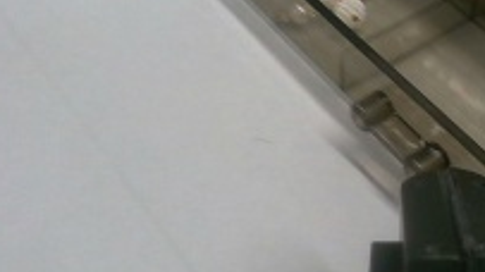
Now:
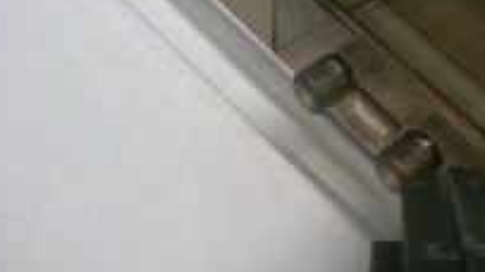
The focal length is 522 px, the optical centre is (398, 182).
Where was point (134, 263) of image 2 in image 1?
[337, 170]
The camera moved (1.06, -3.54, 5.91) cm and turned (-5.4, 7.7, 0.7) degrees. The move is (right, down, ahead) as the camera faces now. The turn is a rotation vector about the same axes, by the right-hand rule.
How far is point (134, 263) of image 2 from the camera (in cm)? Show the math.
Same point in image 1: (337, 170)
Lens distortion: small
With the camera's turn undone = (337, 170) rotated by (5.4, -7.7, -0.7) degrees = (263, 121)
Shift in y = 121 - 263 = -142 px
Pixels from centre = 121 - 182 = -61 px
Depth = (focal length · move down - pixels from centre · move ahead) / shift = (522 · (-3.54) - (-61) · 5.91) / (-142) = (-1847.88 - (-360.51)) / (-142) = -1487.37 / (-142) = 10.5 cm
